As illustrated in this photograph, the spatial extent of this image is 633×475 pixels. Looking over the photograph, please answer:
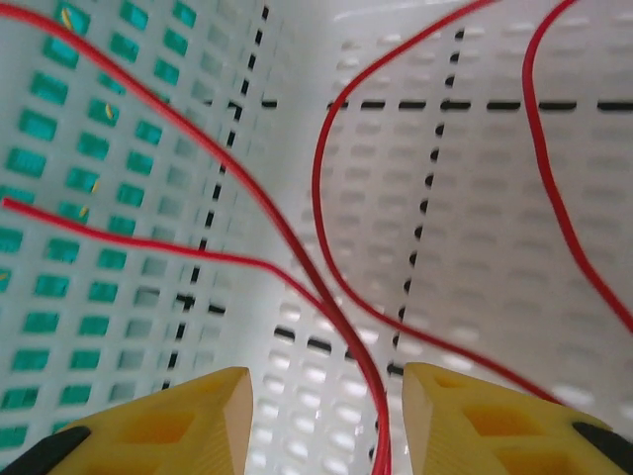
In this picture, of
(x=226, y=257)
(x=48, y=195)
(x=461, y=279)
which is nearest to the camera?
(x=48, y=195)

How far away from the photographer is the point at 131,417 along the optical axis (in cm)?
6.9

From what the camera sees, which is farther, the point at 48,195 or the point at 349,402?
the point at 349,402

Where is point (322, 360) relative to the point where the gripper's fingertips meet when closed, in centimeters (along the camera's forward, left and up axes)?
(5.3, 0.0, -1.0)

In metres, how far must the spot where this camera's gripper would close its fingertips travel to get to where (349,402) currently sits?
0.051

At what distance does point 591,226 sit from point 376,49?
0.104 m

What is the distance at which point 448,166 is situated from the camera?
13.9 cm

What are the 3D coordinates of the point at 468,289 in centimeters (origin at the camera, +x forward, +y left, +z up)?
(12.8, -5.0, -1.6)

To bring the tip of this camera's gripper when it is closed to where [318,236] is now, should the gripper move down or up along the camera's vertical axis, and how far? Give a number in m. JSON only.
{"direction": "up", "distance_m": 0.037}

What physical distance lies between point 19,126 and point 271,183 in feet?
0.274

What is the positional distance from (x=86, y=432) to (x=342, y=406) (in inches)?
3.67

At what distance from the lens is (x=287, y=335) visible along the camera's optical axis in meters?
0.155

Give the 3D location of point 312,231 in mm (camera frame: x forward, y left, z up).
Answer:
(158, 2, 4)

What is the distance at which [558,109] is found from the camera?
12.7 centimetres

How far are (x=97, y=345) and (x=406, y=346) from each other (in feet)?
0.328

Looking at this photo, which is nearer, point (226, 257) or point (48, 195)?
point (48, 195)

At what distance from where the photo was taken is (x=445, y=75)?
145 mm

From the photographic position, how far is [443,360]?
0.417 ft

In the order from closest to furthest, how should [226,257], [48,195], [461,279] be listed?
[48,195] → [461,279] → [226,257]

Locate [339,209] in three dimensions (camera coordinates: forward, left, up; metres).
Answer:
(0.155, -0.009, 0.013)

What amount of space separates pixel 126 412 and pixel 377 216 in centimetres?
10.4

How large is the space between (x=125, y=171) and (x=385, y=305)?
0.319 feet

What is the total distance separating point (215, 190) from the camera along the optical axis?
0.146 m

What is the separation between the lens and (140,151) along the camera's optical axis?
12.5 cm

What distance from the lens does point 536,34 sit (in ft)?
0.435

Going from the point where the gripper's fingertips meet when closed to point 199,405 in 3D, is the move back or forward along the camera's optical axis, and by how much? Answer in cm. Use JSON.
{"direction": "back", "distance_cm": 2.1}

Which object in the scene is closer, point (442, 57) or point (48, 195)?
point (48, 195)
